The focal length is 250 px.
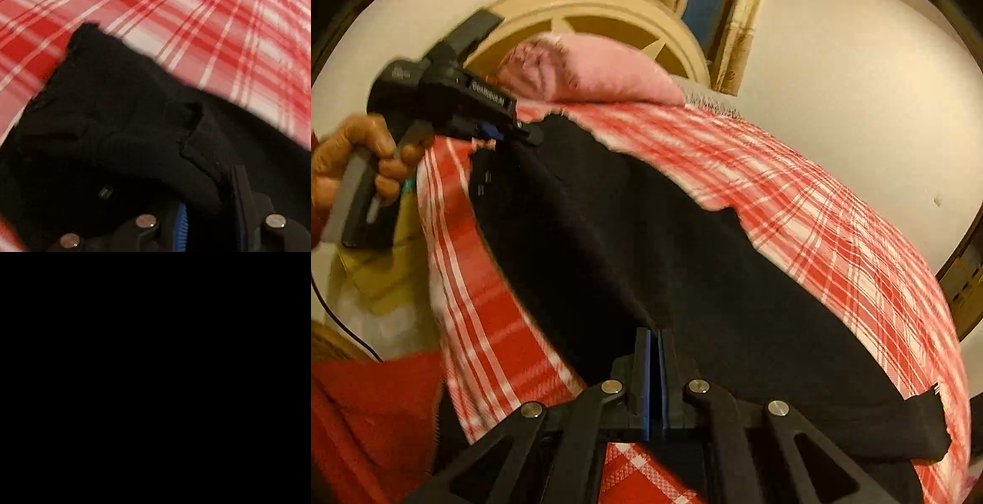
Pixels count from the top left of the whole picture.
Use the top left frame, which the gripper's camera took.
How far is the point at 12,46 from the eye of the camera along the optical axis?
0.218 meters

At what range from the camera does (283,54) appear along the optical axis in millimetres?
401

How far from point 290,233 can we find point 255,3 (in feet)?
1.851

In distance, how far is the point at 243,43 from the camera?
366mm

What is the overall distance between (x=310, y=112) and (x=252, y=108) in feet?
0.414

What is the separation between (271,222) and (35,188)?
0.140m

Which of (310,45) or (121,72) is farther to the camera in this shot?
(310,45)

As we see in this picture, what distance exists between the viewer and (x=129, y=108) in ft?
0.537

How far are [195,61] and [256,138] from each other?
0.120 metres

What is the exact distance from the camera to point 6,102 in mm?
190

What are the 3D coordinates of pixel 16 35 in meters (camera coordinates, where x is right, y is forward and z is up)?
(-0.154, 0.226, 0.091)

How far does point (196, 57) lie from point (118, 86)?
0.160 meters

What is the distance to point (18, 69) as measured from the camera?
209mm

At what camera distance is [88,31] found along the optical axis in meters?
0.205

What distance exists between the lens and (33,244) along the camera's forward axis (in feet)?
0.466

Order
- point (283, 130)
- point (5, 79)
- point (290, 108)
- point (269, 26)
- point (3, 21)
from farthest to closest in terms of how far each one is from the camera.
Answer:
point (269, 26) → point (290, 108) → point (283, 130) → point (3, 21) → point (5, 79)

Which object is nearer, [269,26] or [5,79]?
[5,79]

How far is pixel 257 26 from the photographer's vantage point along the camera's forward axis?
0.430 meters

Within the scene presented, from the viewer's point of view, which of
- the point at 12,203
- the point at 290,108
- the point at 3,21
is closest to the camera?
the point at 12,203

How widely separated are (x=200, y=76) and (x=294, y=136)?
0.140 metres

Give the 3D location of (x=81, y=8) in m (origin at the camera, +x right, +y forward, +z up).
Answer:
(-0.098, 0.279, 0.141)

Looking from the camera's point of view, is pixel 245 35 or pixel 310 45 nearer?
pixel 245 35

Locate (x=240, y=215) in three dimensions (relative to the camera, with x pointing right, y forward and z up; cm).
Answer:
(2.8, 7.9, -3.1)
